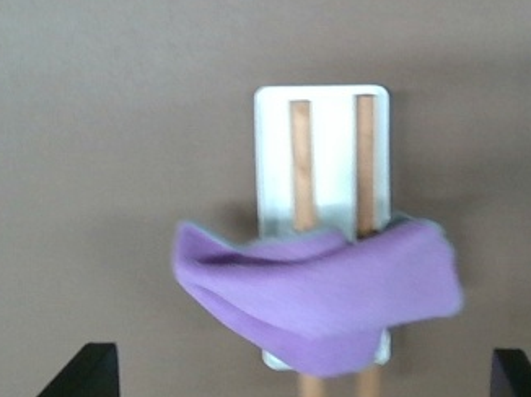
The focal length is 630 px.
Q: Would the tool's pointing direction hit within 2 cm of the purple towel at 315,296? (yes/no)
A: No.
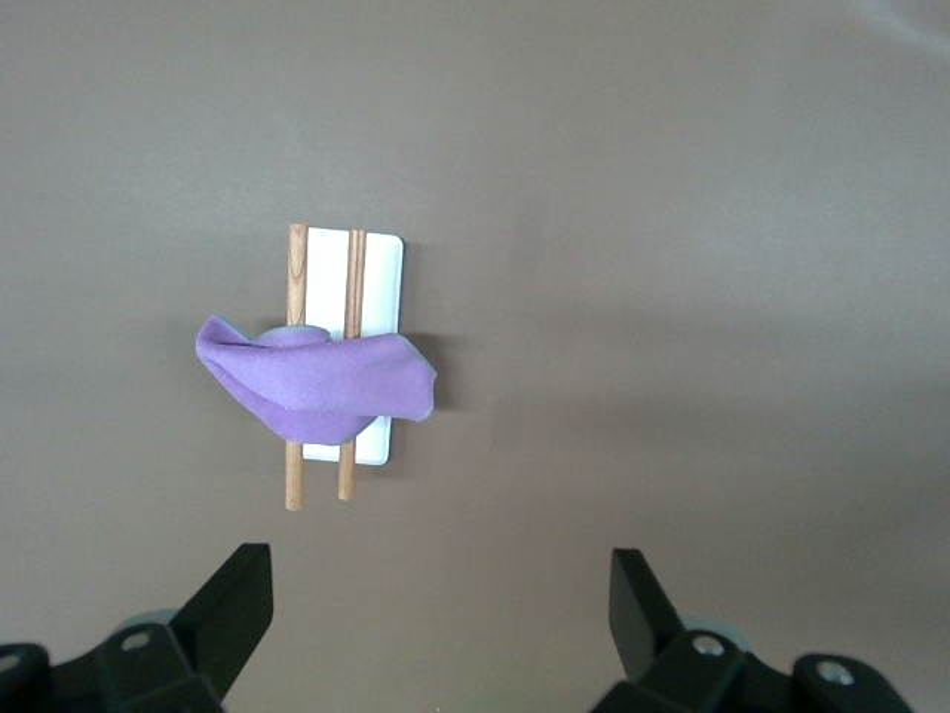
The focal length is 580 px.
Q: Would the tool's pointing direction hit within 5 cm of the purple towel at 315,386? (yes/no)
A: No.
